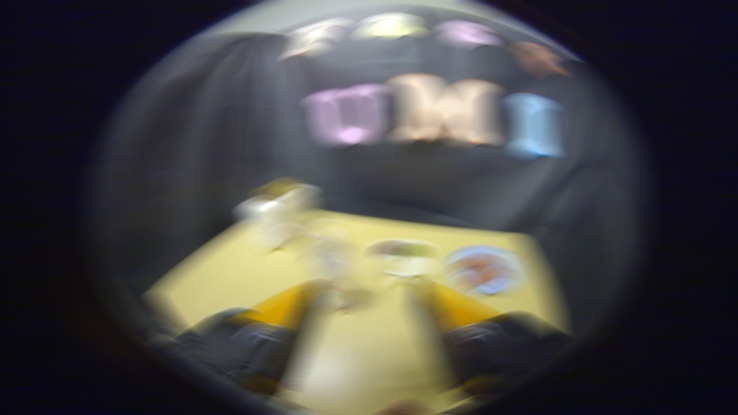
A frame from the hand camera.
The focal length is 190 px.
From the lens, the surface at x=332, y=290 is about 11.3 inches away.
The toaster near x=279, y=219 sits 19.9 inches from the camera.
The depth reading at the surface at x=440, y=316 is 3.4 inches.
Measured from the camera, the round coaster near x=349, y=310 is 13.7 inches away.
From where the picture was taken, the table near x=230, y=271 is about 17.4 inches away.
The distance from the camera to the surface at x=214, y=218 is 30.6 inches.
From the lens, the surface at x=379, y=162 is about 28.9 inches away.
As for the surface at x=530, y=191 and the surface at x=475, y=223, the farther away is the surface at x=475, y=223.
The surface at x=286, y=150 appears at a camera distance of 34.5 inches.
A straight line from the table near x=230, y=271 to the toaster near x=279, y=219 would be 10.4 inches long.
